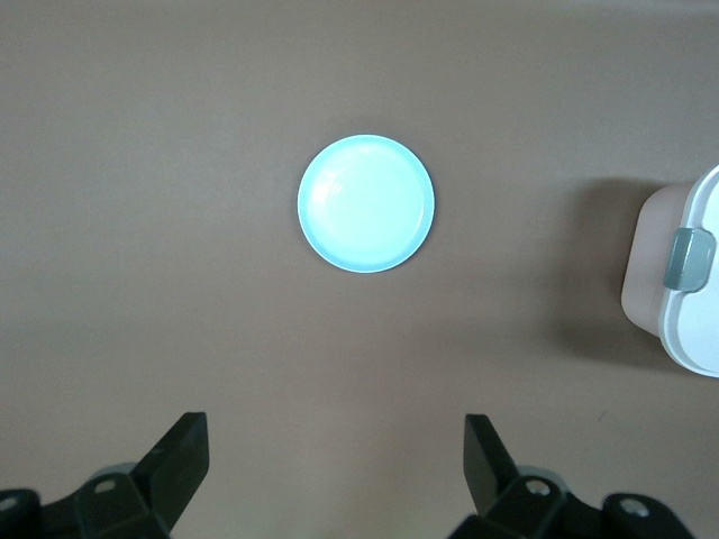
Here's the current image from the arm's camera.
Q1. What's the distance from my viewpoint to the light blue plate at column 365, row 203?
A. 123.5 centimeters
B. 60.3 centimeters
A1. B. 60.3 centimeters

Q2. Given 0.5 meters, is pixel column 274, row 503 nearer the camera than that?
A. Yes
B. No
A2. B. No

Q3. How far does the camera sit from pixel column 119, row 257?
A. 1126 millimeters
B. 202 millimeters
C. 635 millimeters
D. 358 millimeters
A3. C. 635 millimeters

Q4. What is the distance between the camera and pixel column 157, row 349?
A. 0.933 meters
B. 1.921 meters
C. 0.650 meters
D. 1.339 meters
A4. C. 0.650 meters

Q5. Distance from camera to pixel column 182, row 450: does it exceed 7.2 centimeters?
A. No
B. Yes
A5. B. Yes

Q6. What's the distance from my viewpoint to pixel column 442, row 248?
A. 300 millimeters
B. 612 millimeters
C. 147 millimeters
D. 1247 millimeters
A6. B. 612 millimeters

